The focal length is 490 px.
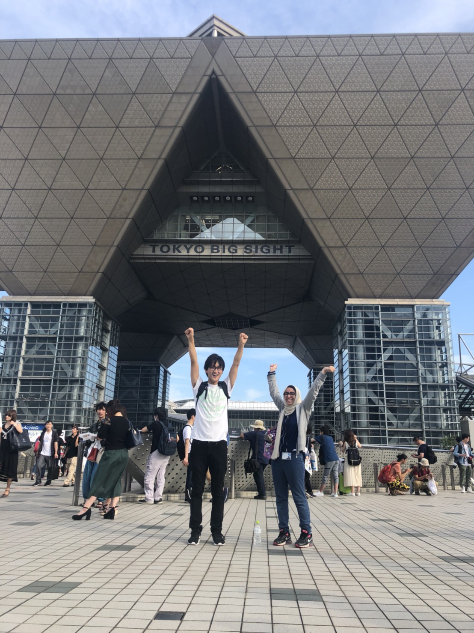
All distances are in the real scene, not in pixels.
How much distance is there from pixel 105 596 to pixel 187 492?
229 inches

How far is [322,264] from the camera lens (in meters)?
32.8

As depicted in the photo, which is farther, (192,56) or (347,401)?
(347,401)

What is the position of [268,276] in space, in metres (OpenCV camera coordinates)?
(2.37, -3.03, 37.22)

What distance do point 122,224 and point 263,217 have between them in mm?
10710

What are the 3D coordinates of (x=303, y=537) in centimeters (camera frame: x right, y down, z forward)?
(82, 274, 605)

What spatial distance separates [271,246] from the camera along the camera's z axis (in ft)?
115

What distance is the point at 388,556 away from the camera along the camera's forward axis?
5672 millimetres

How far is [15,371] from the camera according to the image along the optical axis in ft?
109

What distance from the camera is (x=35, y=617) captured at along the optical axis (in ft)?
11.0

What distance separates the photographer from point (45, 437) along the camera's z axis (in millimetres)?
14352

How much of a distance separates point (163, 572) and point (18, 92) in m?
30.5

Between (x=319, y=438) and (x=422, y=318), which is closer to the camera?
(x=319, y=438)

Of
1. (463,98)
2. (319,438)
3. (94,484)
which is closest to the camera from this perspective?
(94,484)

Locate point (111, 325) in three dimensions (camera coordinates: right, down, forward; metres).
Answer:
(-9.89, 0.69, 38.44)

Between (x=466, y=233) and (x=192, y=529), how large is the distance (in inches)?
1145

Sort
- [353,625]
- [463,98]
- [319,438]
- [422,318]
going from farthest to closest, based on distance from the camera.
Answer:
[422,318], [463,98], [319,438], [353,625]

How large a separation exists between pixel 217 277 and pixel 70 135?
14.4 metres

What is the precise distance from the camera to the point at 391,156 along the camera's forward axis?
2881cm

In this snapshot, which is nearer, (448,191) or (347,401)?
(448,191)

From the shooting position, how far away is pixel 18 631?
10.1ft

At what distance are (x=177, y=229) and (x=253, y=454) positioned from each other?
26.2 m

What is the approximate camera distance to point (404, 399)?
1297 inches
